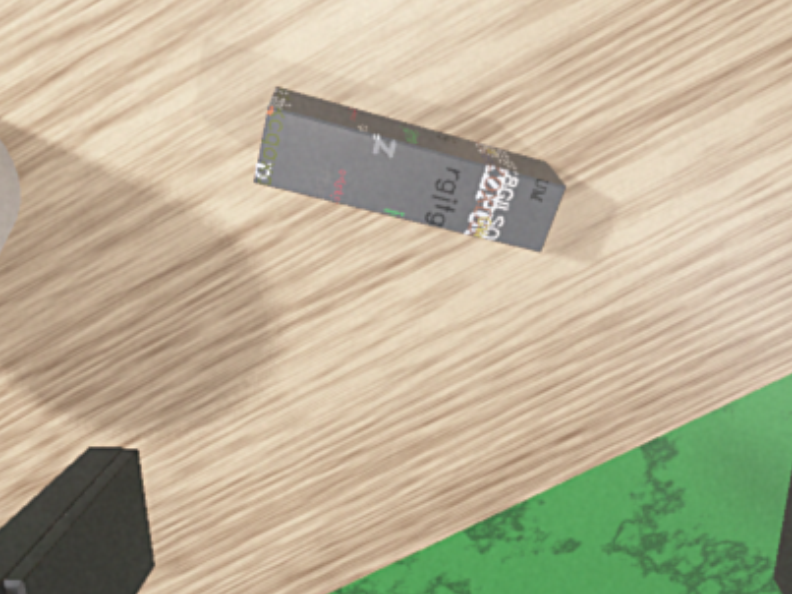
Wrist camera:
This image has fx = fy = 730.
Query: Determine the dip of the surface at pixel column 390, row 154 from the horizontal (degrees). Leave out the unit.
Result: 1
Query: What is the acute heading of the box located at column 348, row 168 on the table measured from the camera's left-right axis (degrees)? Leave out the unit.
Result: 15
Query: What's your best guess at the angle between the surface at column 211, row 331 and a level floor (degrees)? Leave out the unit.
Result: 0
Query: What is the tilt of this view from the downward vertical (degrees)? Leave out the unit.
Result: 27
